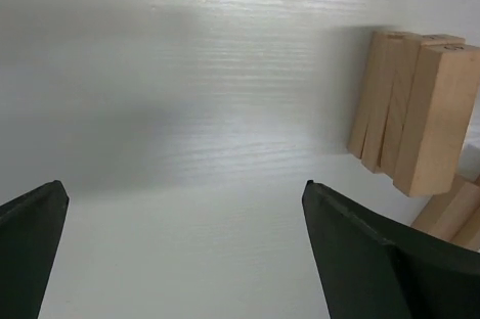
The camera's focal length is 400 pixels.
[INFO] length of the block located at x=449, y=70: 3.0 in
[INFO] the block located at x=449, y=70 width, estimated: 1.1 in
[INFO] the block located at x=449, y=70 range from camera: 7.0 in
